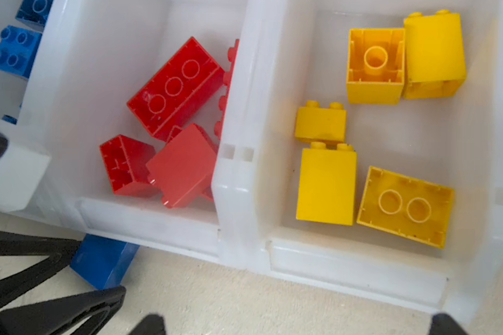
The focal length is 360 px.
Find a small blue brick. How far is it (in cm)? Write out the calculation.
Location: (14, 56)
Edge pixels: (8, 72), (22, 28)
Apparent span = √((22 - 8)² + (72 - 28)²) = 46 px
Physical span ≈ 3.1 cm
Depth = focal length · physical span / apparent span = 360 · 3.1 / 46 = 24.3 cm
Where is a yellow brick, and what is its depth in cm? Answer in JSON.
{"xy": [405, 206], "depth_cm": 20.8}
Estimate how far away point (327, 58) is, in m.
0.25
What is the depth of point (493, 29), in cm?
17.2
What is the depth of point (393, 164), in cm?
23.3
